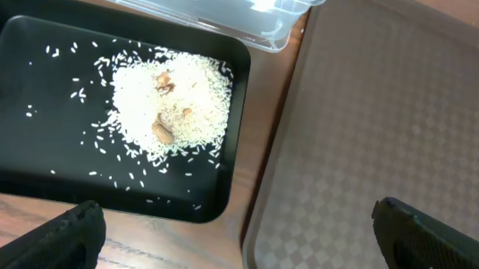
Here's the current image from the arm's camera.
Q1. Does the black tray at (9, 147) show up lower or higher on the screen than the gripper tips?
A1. higher

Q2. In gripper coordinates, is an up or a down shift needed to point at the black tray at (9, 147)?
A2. down

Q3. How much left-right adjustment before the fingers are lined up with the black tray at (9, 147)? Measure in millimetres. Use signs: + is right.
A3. -219

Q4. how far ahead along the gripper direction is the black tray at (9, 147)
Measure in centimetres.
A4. 16.2

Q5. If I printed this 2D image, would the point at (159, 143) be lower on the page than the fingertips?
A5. no

